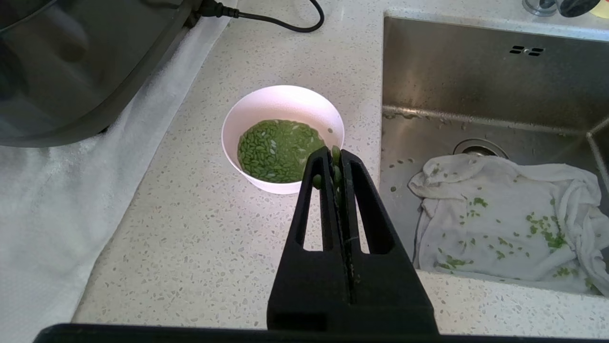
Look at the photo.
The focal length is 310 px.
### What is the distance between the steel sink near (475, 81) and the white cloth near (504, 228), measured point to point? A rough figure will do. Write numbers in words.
Two hundred sixty-two millimetres.

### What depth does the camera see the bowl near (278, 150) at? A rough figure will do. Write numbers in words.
Three hundred thirty millimetres.

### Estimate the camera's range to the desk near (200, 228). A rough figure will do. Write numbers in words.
Two hundred ninety-seven millimetres.

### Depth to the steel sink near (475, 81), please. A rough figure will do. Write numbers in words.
Five hundred fifty-six millimetres.

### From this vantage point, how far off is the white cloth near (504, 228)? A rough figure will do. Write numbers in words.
Five hundred eight millimetres.

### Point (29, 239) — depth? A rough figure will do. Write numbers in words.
Two hundred eighty-two millimetres.

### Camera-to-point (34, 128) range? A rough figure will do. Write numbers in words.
Two hundred fifty-two millimetres.

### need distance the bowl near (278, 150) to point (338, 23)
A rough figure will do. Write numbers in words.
Two hundred forty-three millimetres.

